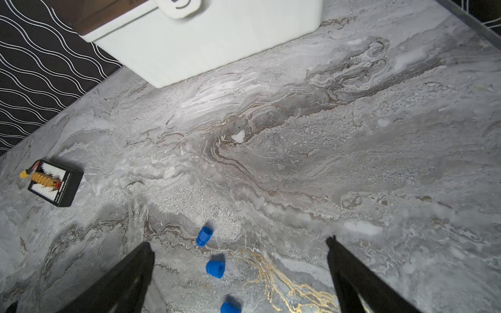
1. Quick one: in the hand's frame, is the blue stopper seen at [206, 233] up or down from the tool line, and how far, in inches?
down 4.0
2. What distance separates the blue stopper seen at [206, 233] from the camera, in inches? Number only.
9.0
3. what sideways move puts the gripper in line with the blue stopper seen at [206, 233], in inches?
left 1.9
